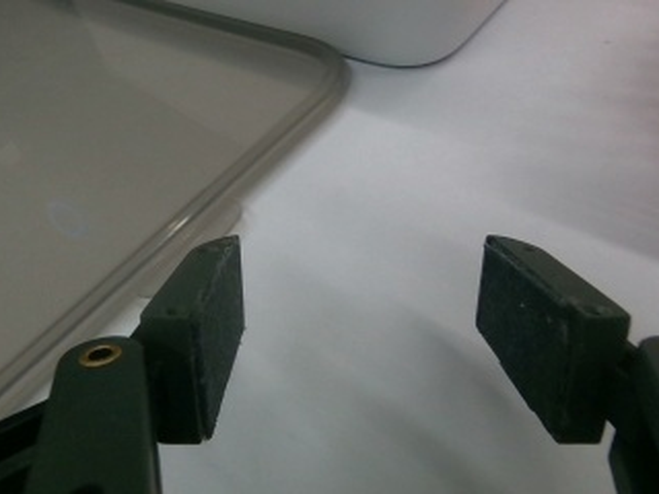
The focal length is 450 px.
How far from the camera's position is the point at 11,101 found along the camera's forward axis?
0.724ft

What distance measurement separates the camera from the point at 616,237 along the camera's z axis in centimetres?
13.3

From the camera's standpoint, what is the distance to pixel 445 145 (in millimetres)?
167

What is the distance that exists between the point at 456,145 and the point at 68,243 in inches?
5.58

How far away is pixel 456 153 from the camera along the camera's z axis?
163 mm

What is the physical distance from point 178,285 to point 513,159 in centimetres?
12.8

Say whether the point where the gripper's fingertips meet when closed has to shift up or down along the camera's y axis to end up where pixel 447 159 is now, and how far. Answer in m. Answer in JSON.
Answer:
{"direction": "up", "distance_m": 0.038}

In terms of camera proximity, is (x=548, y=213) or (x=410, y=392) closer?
(x=410, y=392)

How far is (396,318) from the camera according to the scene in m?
0.12

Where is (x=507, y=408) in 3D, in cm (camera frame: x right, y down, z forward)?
(4.2, 3.8, 10.6)

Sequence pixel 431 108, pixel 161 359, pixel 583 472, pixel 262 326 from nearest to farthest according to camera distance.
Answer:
pixel 161 359 < pixel 583 472 < pixel 262 326 < pixel 431 108

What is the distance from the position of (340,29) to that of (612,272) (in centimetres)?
14.6

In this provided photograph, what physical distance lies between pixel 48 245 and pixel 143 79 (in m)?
0.10

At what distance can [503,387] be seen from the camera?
109 mm

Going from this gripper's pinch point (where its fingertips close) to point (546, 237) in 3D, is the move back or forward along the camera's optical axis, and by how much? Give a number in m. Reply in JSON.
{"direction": "forward", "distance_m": 0.023}

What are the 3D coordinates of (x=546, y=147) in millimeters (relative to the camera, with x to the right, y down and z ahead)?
(78, -36, 160)

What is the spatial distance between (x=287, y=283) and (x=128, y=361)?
7.5 centimetres

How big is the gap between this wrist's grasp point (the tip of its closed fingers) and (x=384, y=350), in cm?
2.3

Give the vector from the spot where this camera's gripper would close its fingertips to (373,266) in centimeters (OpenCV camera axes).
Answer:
(0.5, -0.1, 2.3)

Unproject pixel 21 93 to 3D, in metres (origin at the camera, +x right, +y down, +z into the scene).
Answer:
(-0.156, -0.078, 0.224)

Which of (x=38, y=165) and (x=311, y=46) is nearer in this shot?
(x=38, y=165)

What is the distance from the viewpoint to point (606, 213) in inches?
5.46

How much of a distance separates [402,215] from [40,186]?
0.464 ft

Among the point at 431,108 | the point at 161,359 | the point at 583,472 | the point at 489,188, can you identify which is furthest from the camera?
the point at 431,108

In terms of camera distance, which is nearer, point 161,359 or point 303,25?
point 161,359

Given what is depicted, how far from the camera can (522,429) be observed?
103 millimetres

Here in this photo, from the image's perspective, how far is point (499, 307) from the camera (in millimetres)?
87
